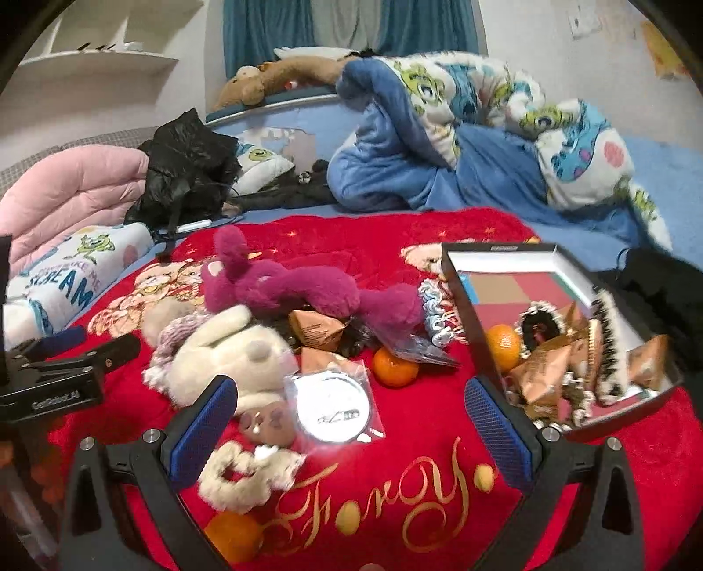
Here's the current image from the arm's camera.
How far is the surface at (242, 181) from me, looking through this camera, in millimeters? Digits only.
1033

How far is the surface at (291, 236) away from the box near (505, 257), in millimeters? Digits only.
445

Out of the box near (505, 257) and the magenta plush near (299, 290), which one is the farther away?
box

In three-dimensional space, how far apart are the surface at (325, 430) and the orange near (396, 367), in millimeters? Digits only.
73

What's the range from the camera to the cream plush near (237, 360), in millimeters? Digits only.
192

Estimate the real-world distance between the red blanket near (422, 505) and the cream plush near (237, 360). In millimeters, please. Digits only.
165

